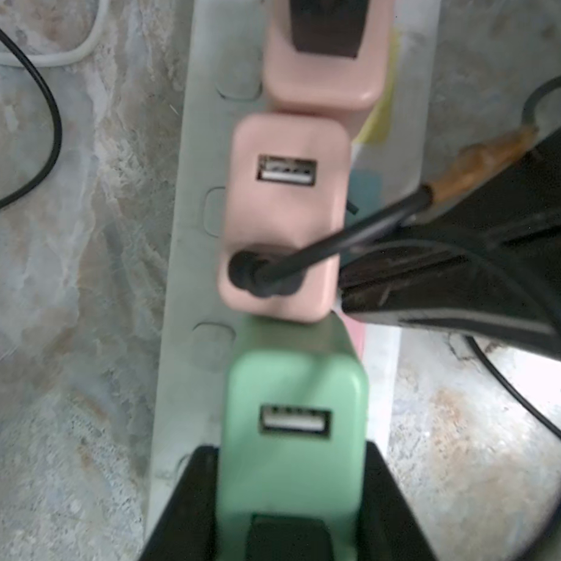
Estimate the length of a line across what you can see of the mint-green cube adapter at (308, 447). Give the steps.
Real span: about 2.4 cm
Opposite edges: (221, 443), (365, 451)
Span in the image = sqrt((365 - 221)^2 + (451 - 443)^2) = 144 px
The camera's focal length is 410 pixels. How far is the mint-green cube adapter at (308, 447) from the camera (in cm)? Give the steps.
Depth = focal length * real span / span in the image = 410 * 2.4 / 144 = 6.8 cm
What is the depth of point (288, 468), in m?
0.069
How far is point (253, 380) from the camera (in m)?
0.068
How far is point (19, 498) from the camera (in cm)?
17.5
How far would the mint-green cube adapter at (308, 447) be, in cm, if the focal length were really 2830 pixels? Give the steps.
Depth = focal length * real span / span in the image = 2830 * 2.4 / 144 = 47.2 cm
